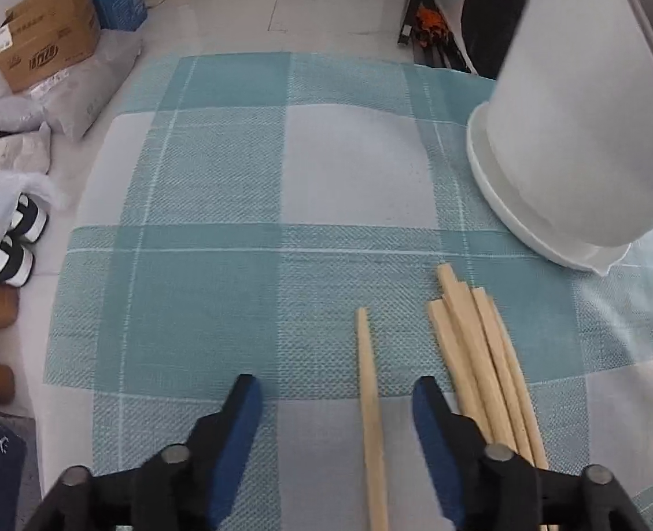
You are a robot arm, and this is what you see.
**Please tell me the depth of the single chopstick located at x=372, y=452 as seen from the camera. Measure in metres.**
Approx. 0.114 metres

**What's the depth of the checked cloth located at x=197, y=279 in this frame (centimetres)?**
Approx. 13.5 centimetres

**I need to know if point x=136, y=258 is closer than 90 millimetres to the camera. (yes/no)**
No

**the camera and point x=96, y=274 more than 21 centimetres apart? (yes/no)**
No

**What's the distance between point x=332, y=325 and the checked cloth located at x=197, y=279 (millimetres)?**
Approx. 56 millimetres

